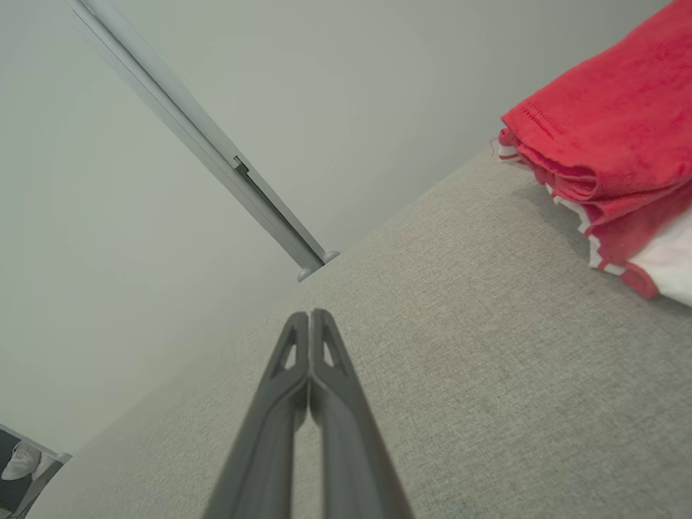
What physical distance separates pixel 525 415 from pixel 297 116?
0.59m

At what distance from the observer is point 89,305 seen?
731mm

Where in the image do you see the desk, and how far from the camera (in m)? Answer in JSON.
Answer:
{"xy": [491, 375], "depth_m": 0.183}

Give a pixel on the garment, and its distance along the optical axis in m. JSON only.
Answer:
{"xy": [635, 108], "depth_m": 0.191}

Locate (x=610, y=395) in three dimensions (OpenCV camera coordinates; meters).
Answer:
(0.106, 0.055, 0.149)

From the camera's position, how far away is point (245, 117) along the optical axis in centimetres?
62.3

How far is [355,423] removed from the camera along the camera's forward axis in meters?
0.06

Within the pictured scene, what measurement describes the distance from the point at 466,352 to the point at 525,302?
42 millimetres

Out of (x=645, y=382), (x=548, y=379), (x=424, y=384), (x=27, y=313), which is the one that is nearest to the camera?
(x=645, y=382)

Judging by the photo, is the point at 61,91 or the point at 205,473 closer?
the point at 205,473

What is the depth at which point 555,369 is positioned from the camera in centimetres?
16.9

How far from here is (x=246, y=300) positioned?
30.68 inches

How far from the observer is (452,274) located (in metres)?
0.26

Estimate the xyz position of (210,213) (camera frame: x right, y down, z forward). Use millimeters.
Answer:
(-268, -91, 685)

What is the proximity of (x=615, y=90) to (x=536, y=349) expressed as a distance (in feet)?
0.47

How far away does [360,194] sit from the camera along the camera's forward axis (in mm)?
711

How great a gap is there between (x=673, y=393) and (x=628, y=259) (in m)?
0.06

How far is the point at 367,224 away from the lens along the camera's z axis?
737 mm

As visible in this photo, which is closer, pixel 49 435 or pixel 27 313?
pixel 27 313
